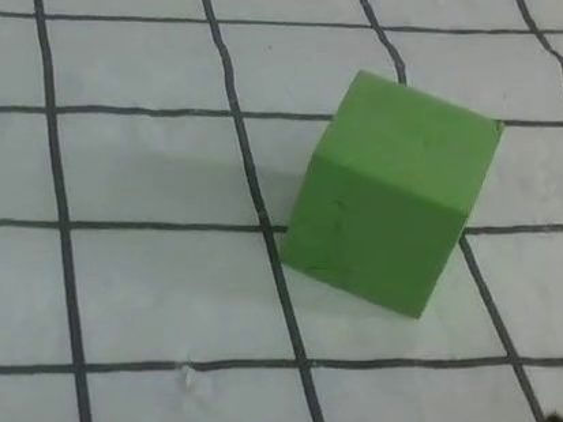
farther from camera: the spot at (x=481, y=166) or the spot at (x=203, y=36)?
The spot at (x=203, y=36).
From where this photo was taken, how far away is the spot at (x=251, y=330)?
0.263 meters.
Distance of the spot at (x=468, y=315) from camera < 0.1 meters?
No.
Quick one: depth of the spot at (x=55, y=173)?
0.282 meters.
